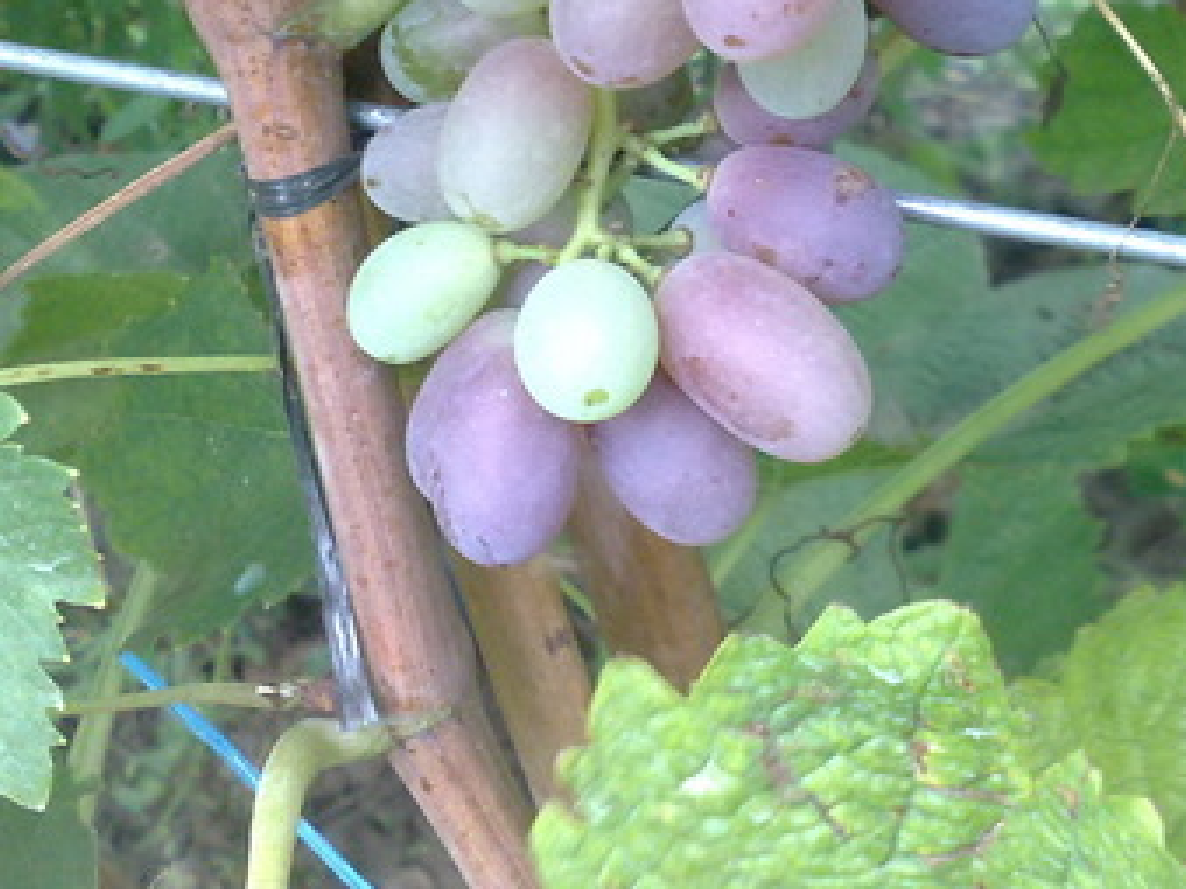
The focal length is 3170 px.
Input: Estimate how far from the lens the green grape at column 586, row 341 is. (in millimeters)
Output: I'd say 351 millimeters.
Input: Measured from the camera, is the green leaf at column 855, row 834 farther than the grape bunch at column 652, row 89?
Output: no
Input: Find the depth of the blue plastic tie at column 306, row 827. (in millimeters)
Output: I'd say 405 millimeters.
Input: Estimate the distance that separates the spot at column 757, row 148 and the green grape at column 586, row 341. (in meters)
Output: About 0.034 meters apart.
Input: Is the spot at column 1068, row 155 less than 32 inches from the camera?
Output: yes
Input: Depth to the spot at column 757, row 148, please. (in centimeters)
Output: It's about 36.9 centimeters away.
